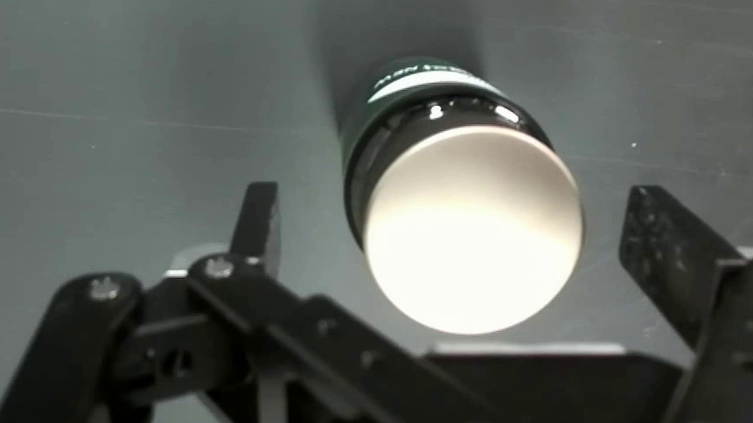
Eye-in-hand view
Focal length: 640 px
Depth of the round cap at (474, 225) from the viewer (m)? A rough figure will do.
Approximately 0.16 meters.
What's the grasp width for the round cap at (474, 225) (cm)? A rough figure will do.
Just about 5 centimeters.
